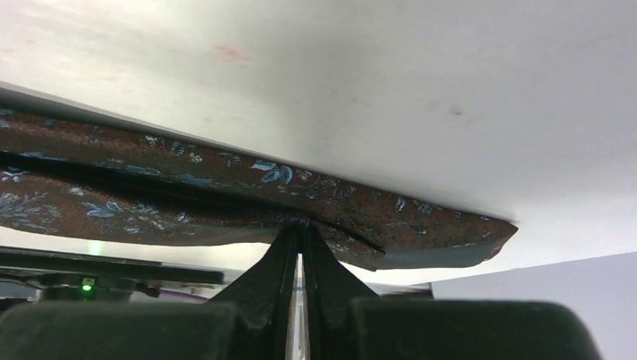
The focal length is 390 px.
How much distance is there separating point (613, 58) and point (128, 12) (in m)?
0.079

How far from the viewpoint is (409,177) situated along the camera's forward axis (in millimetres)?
116

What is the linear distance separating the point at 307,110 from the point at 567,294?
0.839 feet

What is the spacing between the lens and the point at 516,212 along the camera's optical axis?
14.7 cm

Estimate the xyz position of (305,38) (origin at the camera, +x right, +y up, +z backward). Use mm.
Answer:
(-2, 23, -62)

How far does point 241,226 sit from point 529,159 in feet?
0.290

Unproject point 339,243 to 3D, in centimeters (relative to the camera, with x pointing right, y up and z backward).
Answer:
(0.8, -2.4, -14.8)

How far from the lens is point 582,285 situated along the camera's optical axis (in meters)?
0.247

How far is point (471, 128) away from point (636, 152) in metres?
0.046

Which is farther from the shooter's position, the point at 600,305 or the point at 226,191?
the point at 600,305

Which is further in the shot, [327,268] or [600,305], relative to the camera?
[600,305]

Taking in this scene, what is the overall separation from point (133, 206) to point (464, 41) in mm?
98

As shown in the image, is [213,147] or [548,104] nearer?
[548,104]

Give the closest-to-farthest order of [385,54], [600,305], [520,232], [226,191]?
[385,54] < [226,191] < [520,232] < [600,305]

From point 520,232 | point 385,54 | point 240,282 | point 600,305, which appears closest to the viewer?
point 385,54

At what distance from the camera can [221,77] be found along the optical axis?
0.071 meters

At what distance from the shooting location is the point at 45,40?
0.204 feet

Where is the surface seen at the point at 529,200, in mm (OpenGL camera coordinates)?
(73, -7, -135)

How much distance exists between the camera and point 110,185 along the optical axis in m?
0.108

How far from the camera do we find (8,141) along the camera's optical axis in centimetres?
8.8

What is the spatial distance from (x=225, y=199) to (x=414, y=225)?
0.068 meters

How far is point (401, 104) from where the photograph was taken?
7.9 cm

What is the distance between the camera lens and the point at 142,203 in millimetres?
113
